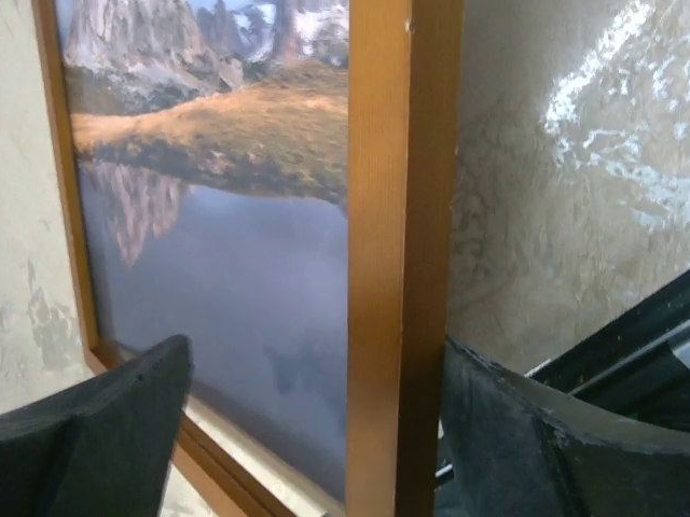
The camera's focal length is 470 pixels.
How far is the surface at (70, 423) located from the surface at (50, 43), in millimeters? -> They're about 347 millimeters apart.
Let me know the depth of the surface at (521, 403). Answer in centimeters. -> Close to 8.8 centimeters.
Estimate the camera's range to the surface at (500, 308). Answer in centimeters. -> Close to 22.7 centimeters.
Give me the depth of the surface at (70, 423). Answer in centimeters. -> Approximately 7.5 centimeters.
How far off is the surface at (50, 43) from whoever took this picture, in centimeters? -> 32.0 centimeters from the camera.
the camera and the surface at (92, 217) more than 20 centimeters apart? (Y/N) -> Y
